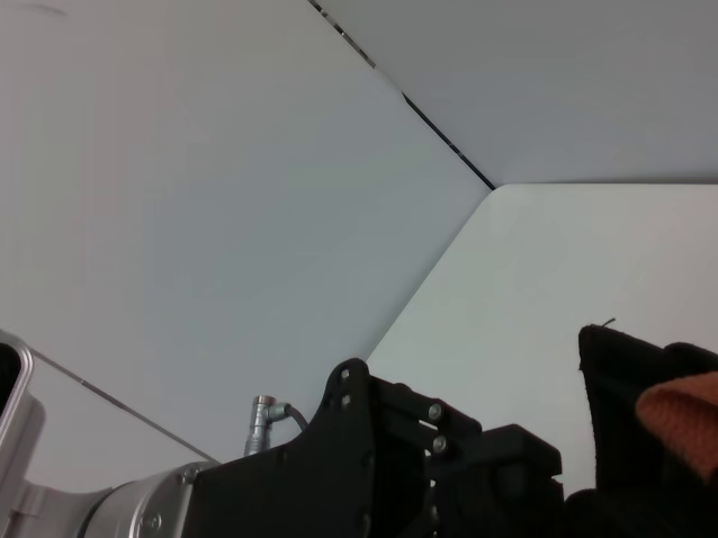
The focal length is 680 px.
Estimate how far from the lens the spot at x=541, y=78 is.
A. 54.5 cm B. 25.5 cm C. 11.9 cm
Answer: A
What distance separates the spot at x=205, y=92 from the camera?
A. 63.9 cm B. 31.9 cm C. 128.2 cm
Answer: A
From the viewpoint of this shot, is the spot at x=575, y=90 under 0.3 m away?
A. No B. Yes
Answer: A
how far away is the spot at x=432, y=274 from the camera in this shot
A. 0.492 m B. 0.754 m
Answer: B
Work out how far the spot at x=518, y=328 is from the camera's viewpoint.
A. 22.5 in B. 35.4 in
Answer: A
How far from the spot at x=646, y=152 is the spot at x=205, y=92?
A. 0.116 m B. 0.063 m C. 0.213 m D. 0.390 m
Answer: D
